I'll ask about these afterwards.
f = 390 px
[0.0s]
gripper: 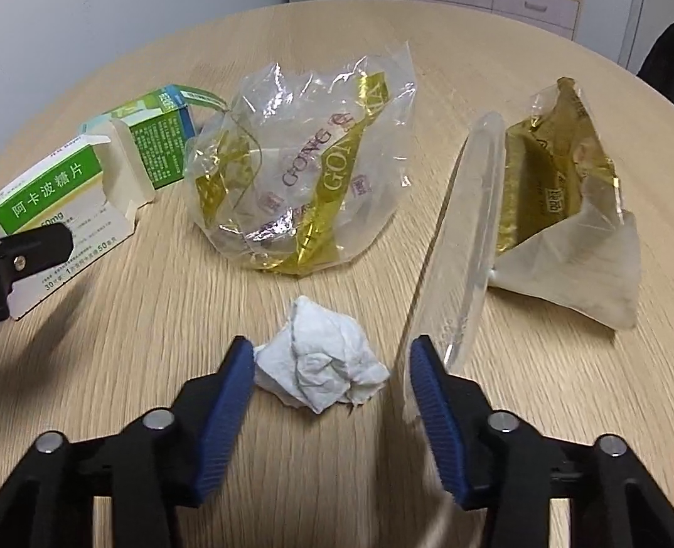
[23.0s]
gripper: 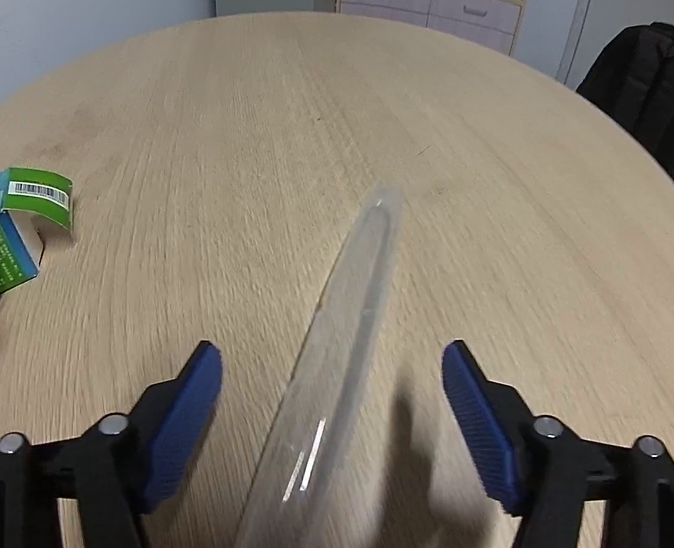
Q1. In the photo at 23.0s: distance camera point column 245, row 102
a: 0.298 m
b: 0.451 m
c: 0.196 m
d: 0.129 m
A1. a

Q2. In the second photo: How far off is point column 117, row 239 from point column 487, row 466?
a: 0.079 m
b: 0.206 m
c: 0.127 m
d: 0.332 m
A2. b

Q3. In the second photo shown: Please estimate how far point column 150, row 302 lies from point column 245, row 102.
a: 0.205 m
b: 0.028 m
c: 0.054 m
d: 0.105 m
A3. a

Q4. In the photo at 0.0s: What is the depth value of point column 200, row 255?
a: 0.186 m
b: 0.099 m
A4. a

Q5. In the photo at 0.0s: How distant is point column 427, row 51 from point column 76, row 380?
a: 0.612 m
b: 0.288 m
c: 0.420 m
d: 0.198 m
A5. c

